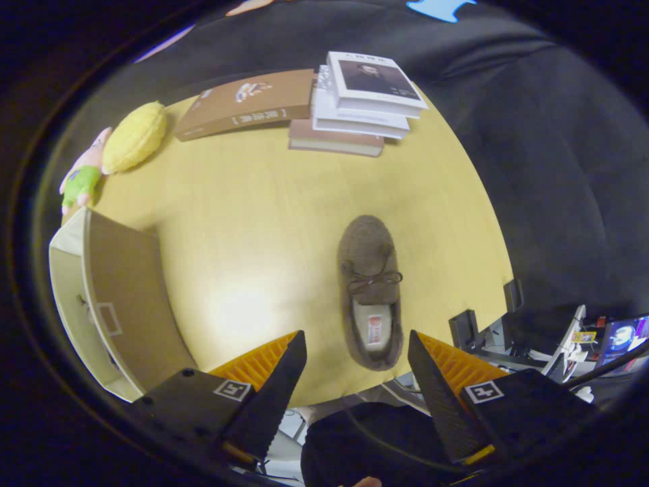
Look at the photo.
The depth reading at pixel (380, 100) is 29 cm.
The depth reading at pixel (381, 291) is 25 cm.
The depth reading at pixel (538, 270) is 62 cm.
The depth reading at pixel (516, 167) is 59 cm.
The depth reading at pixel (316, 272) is 32 cm.
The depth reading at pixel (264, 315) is 30 cm.
